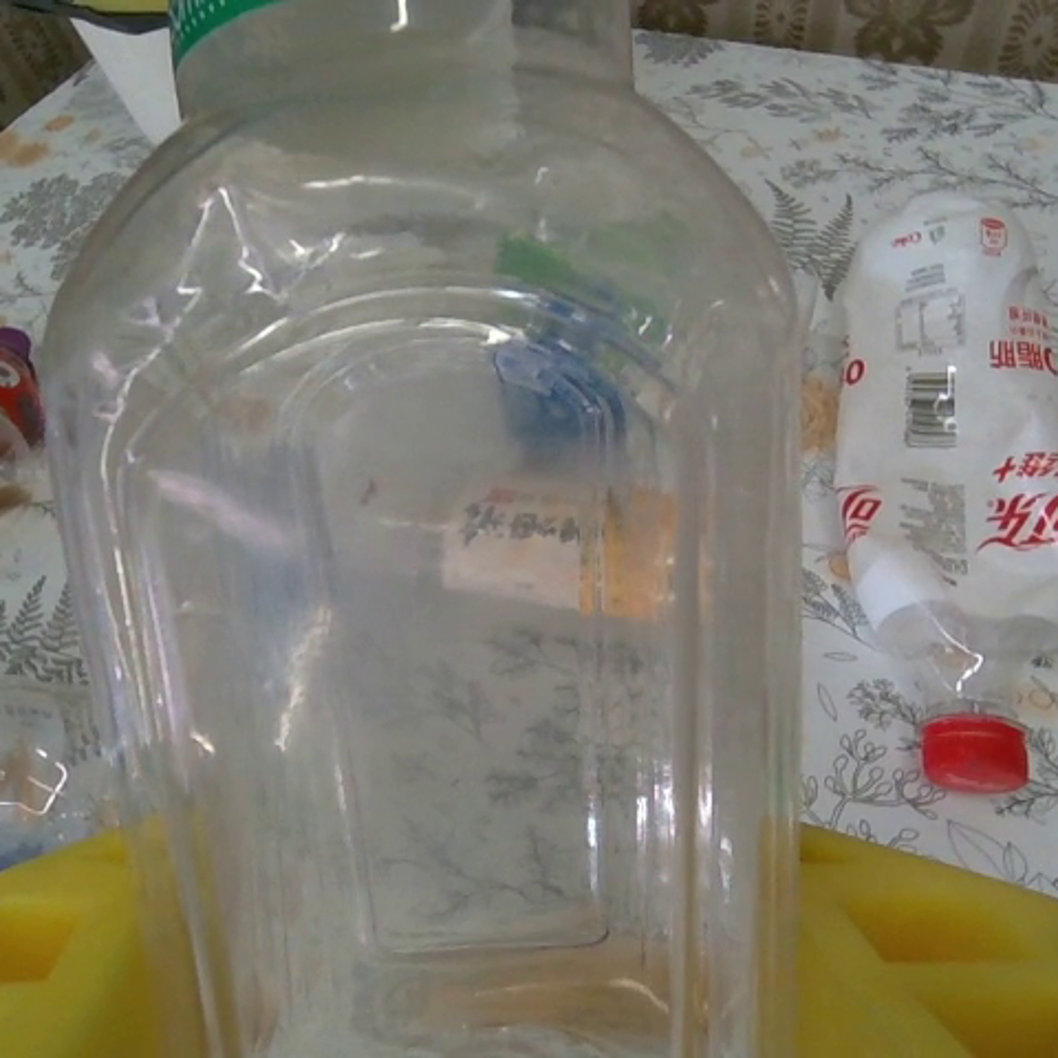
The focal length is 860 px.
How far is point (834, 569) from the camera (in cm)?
33.0
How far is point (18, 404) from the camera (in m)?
0.43
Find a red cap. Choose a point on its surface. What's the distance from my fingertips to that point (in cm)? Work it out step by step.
Where the fingertips would meet: pixel (478, 856), depth ≈ 9.3 cm
Red cap: pixel (973, 754), depth ≈ 26.2 cm
Ahead = object depth - fingertip depth = 26.2 - 9.3 = 16.9 cm
Right of the fingertips ≈ 15.4 cm
Down from the fingertips ≈ 3.4 cm
Total distance = sqrt(ahead^2 + right^2 + down^2) = sqrt(16.9^2 + 15.4^2 + 3.4^2) = 23.1 cm
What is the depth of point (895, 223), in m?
0.35
